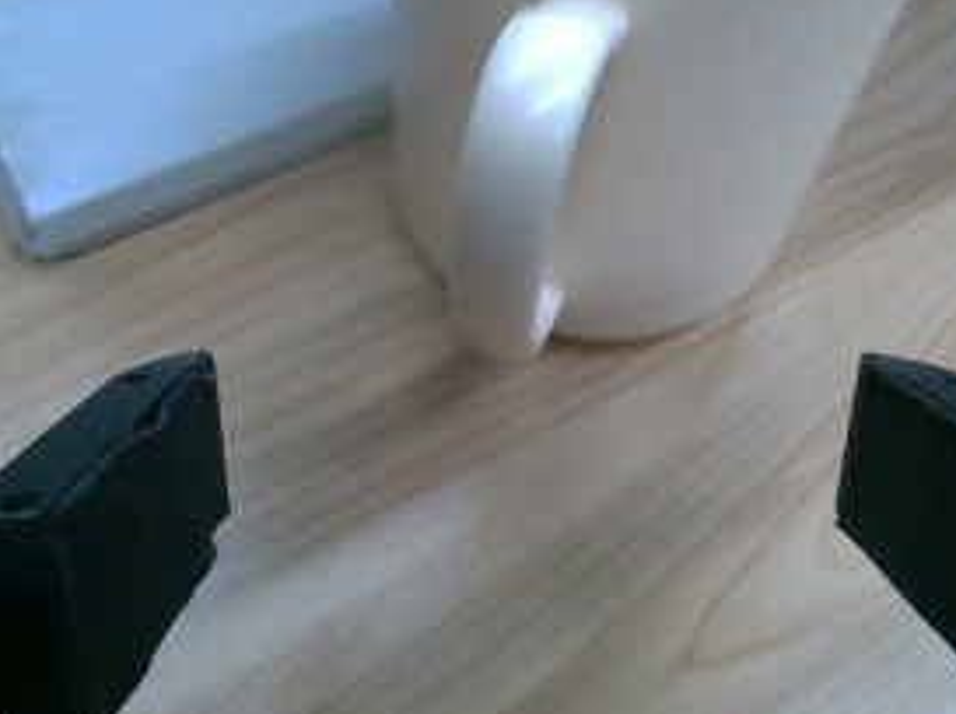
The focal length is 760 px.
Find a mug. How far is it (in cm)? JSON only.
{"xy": [632, 68], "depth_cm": 10.5}
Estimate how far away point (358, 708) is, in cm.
11.8
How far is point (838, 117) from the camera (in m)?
0.13
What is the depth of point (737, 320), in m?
0.16
